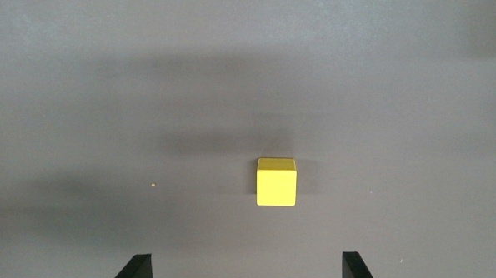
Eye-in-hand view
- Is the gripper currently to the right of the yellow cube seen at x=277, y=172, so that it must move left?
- No.
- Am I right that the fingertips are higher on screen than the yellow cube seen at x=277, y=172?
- No.
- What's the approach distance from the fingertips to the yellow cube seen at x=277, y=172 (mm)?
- 241 millimetres.
